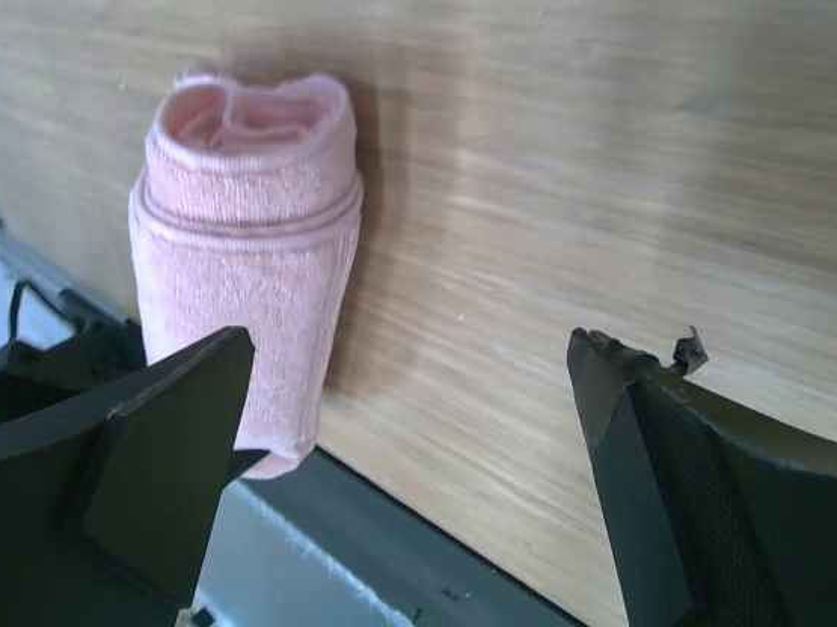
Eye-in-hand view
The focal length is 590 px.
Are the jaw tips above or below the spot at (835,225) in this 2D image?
below
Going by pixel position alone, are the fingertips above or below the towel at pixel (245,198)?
below
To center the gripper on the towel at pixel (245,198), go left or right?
left
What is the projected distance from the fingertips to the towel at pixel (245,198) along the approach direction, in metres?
0.069 metres
